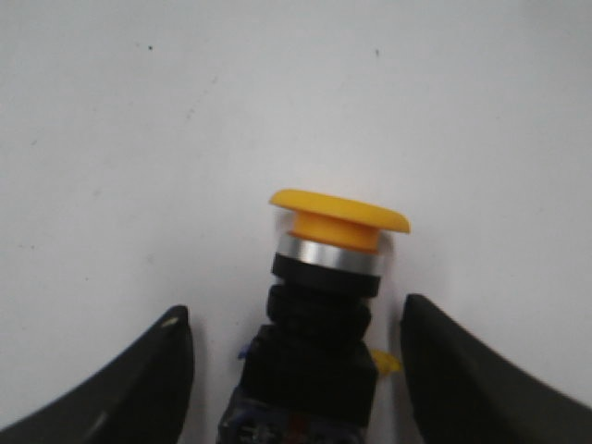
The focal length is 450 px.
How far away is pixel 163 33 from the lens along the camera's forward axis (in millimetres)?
146

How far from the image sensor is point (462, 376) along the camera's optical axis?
0.080 m

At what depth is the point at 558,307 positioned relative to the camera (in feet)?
0.455

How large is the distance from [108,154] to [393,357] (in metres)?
0.105

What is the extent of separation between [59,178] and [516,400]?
5.26 inches

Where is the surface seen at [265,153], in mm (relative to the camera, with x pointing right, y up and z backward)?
(-9, 18, -143)

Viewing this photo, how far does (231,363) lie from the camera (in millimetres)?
137

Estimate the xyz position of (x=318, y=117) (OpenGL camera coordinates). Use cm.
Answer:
(0.8, 2.9, -14.4)

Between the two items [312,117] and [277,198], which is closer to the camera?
[277,198]

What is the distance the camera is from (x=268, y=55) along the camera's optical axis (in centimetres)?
14.5

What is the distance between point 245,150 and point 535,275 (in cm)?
9.7

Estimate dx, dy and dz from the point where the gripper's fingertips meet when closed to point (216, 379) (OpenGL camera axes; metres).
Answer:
(-0.026, -0.018, -0.020)

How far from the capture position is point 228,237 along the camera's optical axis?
14.1 cm

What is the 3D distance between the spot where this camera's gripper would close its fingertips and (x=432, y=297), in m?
0.046

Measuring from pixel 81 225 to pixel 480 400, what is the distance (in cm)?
11.9

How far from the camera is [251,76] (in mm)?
145

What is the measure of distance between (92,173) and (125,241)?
24 mm

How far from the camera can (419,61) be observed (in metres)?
0.145

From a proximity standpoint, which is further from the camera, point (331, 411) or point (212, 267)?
point (212, 267)

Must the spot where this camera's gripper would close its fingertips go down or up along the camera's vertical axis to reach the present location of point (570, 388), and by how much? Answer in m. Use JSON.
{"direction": "down", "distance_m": 0.021}

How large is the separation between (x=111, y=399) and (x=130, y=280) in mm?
69

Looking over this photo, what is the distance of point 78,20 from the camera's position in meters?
0.146

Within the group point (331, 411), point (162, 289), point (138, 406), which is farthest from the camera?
point (162, 289)

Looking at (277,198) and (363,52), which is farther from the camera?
(363,52)

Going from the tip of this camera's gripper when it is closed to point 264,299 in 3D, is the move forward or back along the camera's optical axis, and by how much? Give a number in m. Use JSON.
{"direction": "forward", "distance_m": 0.023}

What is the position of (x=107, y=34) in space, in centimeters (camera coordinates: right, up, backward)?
(-5.9, 5.6, -14.5)

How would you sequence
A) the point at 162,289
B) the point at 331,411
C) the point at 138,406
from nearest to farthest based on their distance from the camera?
the point at 138,406
the point at 331,411
the point at 162,289
